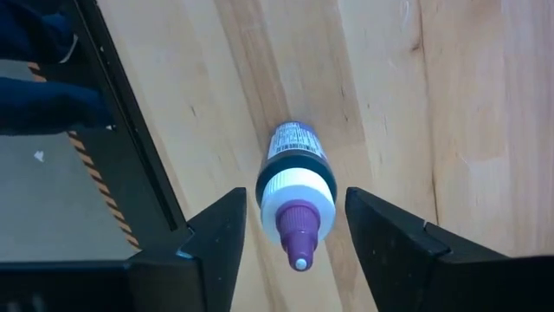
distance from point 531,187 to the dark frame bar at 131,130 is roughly two hundred seventy-two millimetres
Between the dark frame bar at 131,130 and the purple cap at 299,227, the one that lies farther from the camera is the dark frame bar.
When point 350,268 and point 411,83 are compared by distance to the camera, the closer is point 411,83.
